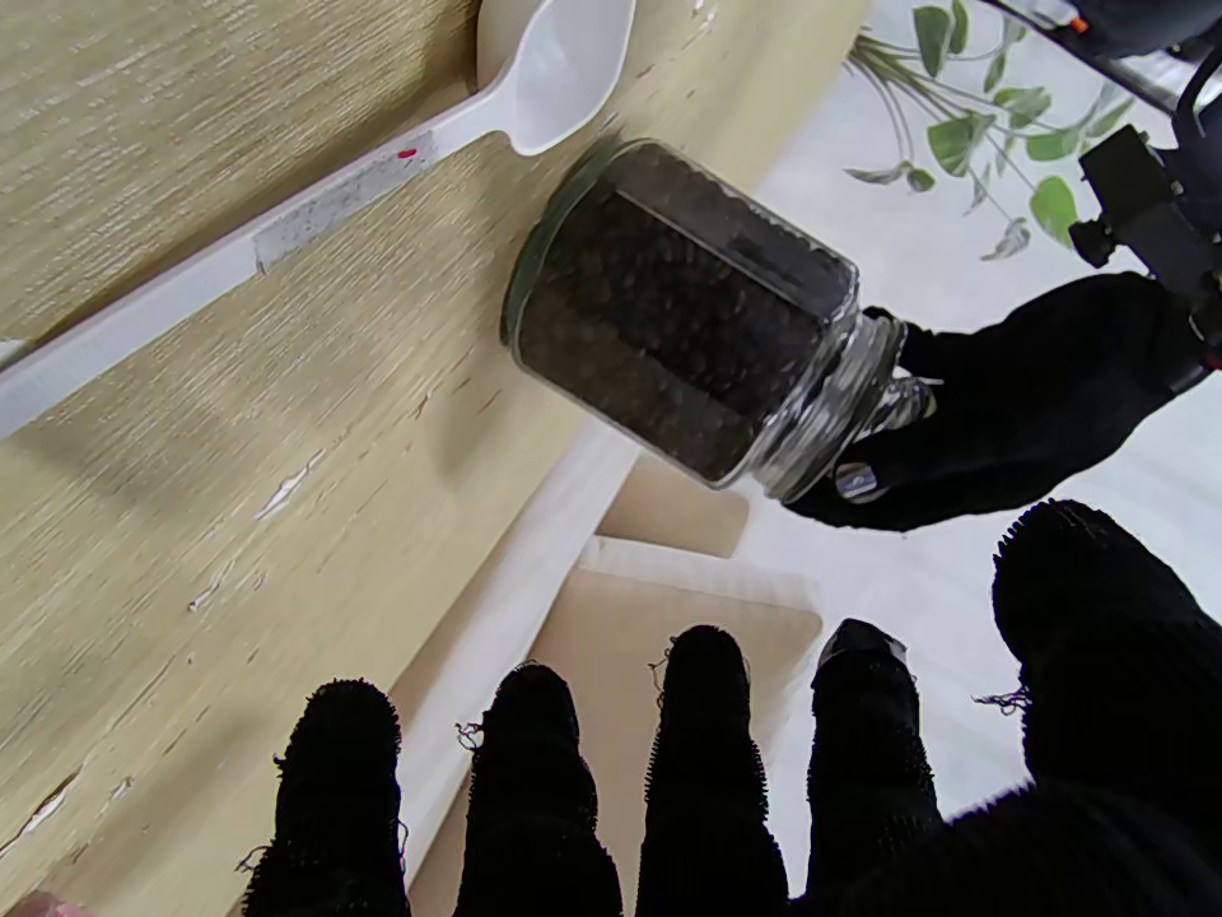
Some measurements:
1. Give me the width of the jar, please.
roughly 10.3 centimeters
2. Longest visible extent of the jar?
Maybe 15.3 centimeters.
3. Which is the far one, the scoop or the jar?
Farther: the jar
